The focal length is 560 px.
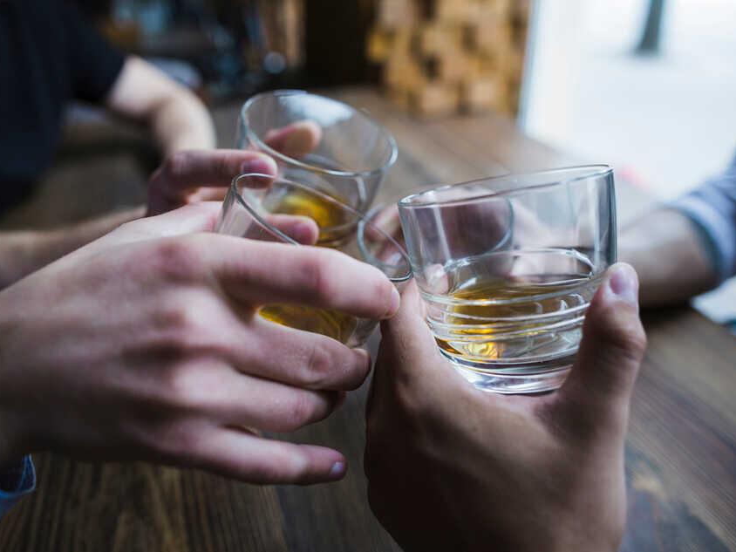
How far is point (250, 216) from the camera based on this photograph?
309 mm

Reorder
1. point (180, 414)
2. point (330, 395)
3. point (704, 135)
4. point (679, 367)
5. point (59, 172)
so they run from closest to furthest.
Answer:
point (180, 414)
point (330, 395)
point (679, 367)
point (59, 172)
point (704, 135)

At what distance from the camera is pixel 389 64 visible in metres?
1.40

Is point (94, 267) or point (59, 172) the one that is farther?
point (59, 172)

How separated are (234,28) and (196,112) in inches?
132

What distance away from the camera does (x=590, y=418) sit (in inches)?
11.7

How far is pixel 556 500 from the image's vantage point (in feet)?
0.97

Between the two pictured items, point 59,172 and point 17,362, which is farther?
point 59,172

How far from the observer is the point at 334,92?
151 centimetres

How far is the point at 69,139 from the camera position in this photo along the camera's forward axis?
1284 mm

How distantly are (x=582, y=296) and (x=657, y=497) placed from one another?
17 cm

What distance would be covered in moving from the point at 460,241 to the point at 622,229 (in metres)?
0.41

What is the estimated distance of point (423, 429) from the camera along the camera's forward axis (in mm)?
319

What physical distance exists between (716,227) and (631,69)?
2908 mm

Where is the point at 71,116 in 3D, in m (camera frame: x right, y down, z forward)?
(-0.81, -0.43, 1.49)

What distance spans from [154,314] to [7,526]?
0.84ft

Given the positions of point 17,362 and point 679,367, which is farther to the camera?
point 679,367

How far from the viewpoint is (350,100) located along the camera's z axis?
139cm

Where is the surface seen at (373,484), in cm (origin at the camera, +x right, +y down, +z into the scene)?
(0, 13, 35)

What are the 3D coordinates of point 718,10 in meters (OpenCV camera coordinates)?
(1.80, -1.37, 2.92)

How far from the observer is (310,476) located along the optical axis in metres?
0.33

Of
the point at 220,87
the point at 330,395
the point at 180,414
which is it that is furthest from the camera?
the point at 220,87

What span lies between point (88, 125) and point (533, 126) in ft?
4.34
